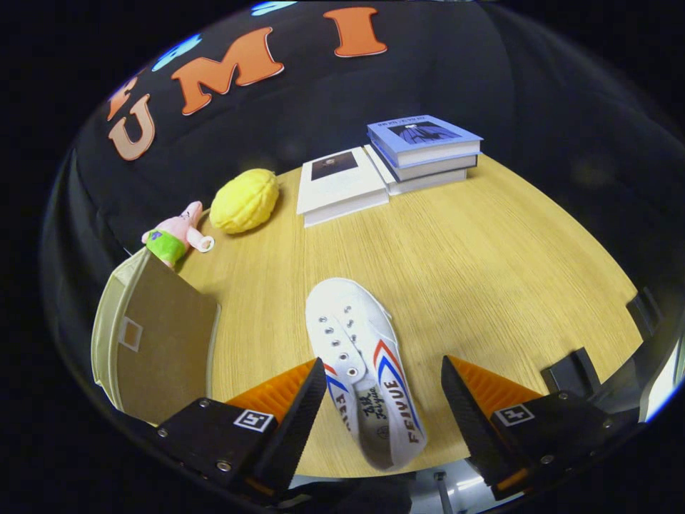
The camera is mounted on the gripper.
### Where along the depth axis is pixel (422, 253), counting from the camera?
30.5 cm

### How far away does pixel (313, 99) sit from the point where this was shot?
54.8 cm

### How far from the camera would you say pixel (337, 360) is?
19.3 cm

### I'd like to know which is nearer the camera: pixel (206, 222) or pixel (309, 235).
Pixel (309, 235)

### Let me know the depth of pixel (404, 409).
14.0 cm

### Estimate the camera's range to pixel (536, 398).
5.3 cm

